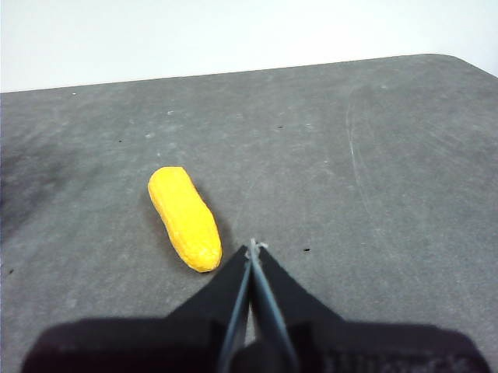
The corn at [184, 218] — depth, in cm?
28.3 centimetres or so.
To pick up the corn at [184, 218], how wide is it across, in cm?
Close to 3.9 centimetres.
